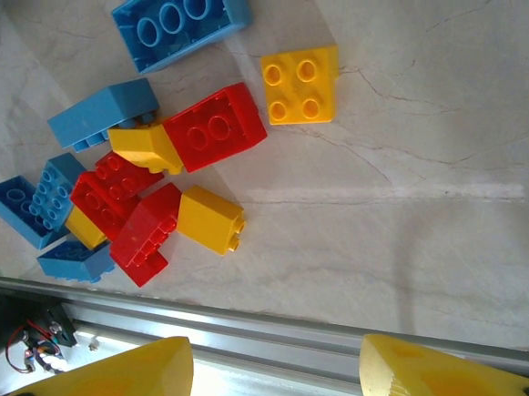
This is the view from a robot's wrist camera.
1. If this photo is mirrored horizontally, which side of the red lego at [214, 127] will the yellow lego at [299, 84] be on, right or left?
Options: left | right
left
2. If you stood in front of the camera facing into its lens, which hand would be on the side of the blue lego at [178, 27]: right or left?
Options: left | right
right
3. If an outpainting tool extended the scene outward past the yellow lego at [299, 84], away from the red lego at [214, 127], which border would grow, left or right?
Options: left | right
right
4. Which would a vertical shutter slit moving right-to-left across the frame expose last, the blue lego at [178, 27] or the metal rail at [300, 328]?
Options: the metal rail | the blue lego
the blue lego
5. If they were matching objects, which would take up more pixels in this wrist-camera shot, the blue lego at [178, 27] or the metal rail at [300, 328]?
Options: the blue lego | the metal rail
the blue lego
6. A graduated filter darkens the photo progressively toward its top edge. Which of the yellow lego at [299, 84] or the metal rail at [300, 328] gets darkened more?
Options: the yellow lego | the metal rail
the yellow lego
